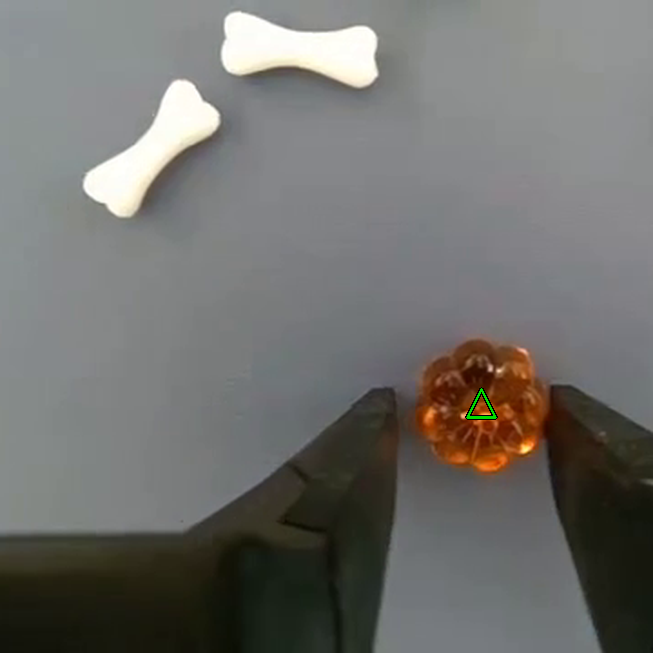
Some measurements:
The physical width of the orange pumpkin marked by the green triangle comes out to 2.2 centimeters.
